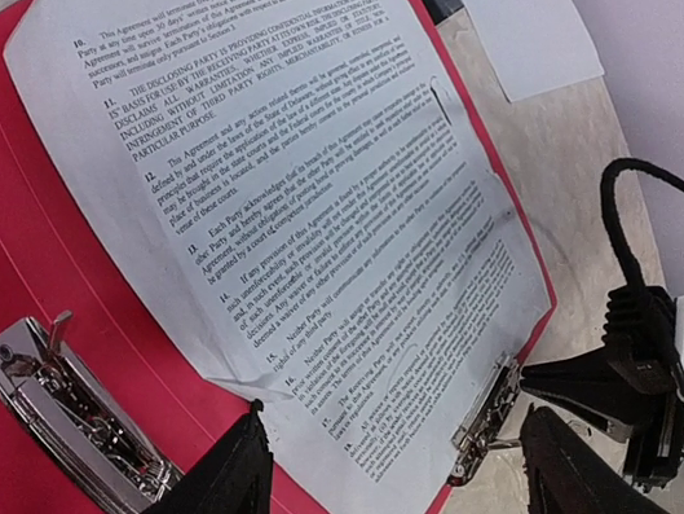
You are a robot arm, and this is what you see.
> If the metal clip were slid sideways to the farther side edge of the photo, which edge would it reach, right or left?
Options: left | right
left
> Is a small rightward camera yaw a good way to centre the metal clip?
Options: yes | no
yes
